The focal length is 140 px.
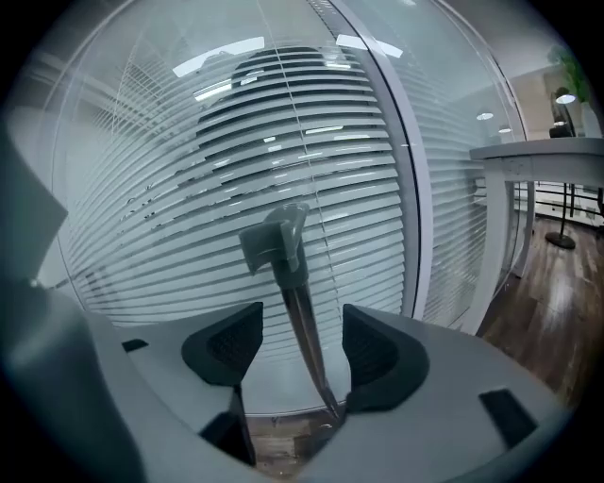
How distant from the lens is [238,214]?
199 mm

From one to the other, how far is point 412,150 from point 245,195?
0.271 m

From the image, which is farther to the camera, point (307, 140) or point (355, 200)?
point (355, 200)

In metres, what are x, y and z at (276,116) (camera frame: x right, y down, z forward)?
(-0.040, -0.182, 0.171)

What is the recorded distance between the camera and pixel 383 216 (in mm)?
222

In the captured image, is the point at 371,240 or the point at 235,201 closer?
the point at 235,201

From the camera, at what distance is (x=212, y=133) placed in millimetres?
166

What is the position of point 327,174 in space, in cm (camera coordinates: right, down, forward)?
(3.4, -9.7, 20.1)

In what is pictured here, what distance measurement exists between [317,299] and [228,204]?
0.702ft

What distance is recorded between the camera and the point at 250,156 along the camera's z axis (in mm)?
179

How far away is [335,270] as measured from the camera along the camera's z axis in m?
0.232

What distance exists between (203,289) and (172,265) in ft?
0.241

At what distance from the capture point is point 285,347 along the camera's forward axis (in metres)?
0.259

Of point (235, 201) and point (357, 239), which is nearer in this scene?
point (235, 201)

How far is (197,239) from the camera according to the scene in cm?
19.7

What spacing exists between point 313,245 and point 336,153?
14.6 centimetres

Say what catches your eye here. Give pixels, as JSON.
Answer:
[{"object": "handle", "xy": [288, 274]}]

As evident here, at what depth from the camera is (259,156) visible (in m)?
0.185
